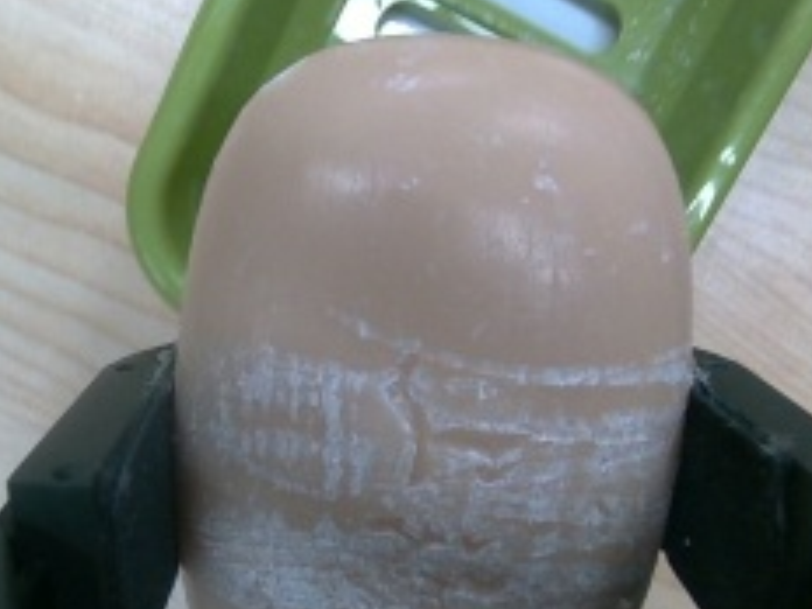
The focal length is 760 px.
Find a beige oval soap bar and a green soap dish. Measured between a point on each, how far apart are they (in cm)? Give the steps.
Beige oval soap bar: at (439, 369), depth ≈ 7.0 cm
Green soap dish: at (698, 26), depth ≈ 13.6 cm
Offset in the image plane ≈ 8.1 cm
Depth offset = 13.6 − 7.0 = 6.6 cm
Distance = √(offset in the image plane² + depth offset²) = √(8.1² + 6.6²) = 10.4 cm
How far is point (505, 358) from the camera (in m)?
0.070
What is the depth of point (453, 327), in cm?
6.9
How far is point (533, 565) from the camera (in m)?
0.076
